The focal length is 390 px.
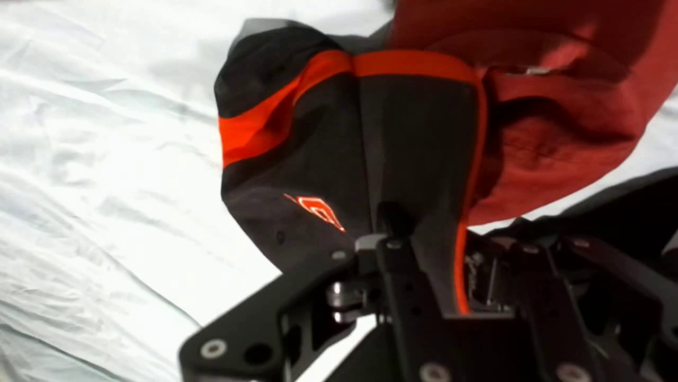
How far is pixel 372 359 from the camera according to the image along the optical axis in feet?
0.27

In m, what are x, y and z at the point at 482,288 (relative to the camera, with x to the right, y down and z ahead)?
(0.037, 0.025, 0.101)

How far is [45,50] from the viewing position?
0.34 meters

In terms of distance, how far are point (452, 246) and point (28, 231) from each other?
739 millimetres

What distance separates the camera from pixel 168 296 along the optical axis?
0.61 m

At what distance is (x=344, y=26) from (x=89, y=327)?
991 mm

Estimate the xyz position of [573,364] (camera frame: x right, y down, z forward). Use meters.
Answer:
(0.042, 0.031, 0.071)

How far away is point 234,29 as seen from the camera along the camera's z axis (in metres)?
0.27

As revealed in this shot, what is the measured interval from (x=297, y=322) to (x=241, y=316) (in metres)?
0.01

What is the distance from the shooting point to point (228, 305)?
0.57 m

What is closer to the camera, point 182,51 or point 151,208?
point 182,51

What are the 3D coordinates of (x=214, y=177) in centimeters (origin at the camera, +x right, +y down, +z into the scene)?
(-12.6, -1.5, 38.8)

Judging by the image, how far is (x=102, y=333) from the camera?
2.995 ft

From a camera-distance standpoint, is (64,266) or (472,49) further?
(64,266)

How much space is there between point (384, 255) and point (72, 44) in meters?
0.35

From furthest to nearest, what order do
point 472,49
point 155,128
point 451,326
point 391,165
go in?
point 155,128 → point 472,49 → point 391,165 → point 451,326

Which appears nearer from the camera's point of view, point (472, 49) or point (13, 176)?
point (472, 49)

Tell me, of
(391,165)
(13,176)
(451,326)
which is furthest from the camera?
(13,176)

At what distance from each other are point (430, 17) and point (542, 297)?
0.531ft

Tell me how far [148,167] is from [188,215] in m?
0.07

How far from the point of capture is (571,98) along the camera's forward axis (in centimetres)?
18.5

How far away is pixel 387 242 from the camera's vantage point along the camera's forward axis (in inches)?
5.04

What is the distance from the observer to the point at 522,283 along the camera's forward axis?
99 mm
